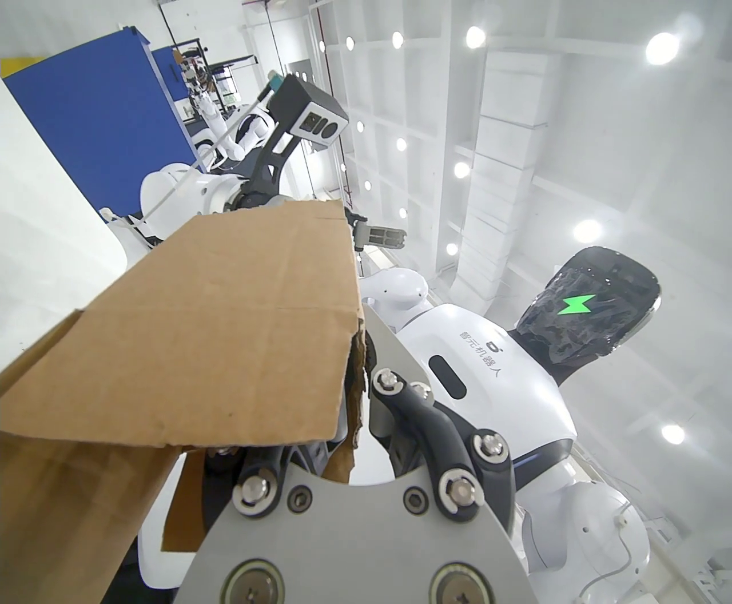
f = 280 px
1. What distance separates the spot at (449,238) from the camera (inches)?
About 210.3 inches.
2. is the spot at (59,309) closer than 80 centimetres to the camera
Yes.
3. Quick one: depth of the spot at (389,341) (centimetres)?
About 10.5 centimetres.
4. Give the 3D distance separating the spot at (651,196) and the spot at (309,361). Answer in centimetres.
About 420.9 centimetres.
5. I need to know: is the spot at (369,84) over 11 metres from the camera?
No.
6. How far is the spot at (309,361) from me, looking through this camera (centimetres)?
About 6.5 centimetres.
